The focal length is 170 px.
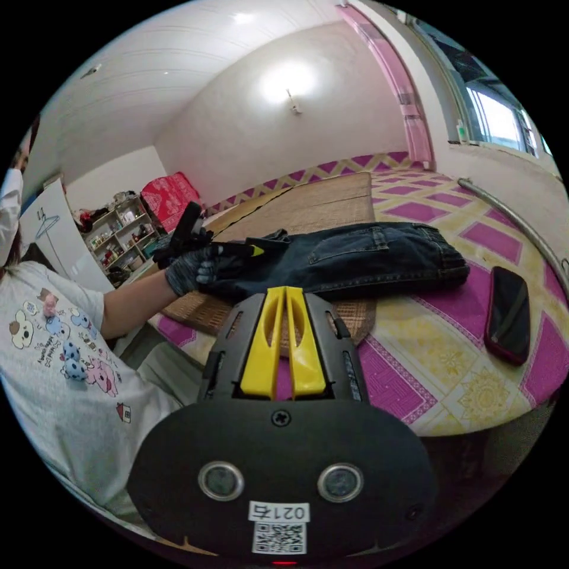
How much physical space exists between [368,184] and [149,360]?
4.396 ft

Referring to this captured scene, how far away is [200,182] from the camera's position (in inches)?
80.77

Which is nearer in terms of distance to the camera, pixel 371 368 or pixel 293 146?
pixel 371 368

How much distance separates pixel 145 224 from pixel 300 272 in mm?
2872

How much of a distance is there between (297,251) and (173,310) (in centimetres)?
36.6

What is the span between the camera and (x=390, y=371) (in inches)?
5.31

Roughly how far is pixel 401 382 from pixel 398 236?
20.0cm

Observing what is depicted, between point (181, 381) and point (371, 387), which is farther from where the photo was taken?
point (181, 381)

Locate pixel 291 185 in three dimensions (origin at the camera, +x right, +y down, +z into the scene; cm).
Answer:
(7.5, -118.6, 167.4)

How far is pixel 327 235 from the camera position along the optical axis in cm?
38.0

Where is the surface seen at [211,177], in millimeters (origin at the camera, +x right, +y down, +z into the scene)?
(-1064, -1619, 1946)

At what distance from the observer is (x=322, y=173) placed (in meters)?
1.459

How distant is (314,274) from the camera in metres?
0.253

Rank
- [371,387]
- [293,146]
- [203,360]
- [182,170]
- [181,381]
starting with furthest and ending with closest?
1. [182,170]
2. [293,146]
3. [181,381]
4. [203,360]
5. [371,387]

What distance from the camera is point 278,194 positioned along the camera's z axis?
1395mm

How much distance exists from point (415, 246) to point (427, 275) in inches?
1.93

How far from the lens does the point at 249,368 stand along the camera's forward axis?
2.61 inches

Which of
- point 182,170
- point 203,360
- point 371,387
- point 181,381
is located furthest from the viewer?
point 182,170

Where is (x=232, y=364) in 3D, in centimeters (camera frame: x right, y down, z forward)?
(-2.3, 3.2, 6.7)

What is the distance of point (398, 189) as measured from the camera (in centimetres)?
57.1

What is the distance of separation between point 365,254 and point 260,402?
0.224m

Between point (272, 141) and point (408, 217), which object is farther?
point (272, 141)

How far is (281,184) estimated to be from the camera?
1.715 metres
